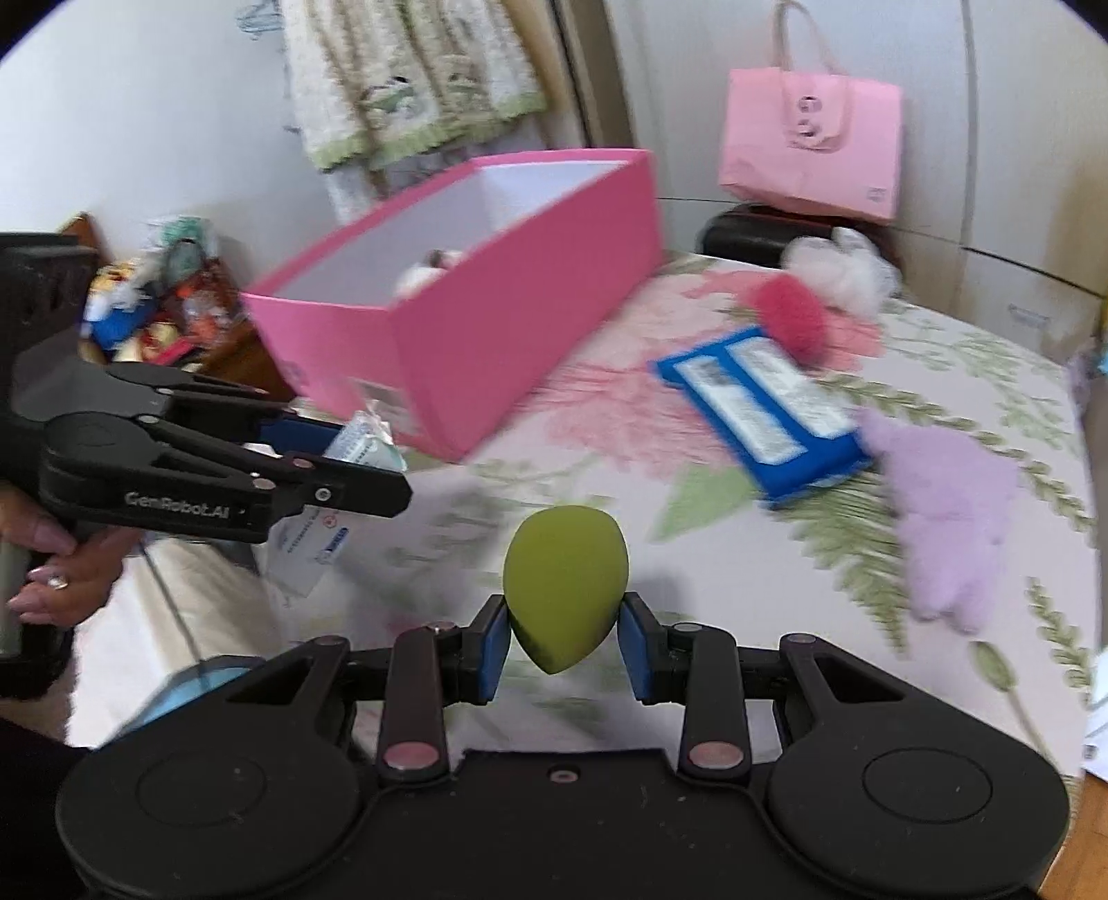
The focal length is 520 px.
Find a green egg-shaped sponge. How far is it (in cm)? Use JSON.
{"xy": [567, 557], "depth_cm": 13.3}
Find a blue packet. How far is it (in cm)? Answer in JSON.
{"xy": [790, 435], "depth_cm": 23.9}
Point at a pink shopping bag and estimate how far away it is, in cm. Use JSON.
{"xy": [809, 142], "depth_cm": 63.9}
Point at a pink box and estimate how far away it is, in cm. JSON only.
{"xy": [555, 232], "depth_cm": 29.8}
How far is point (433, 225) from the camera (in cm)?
44.5
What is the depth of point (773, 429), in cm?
24.4
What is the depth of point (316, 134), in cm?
76.2
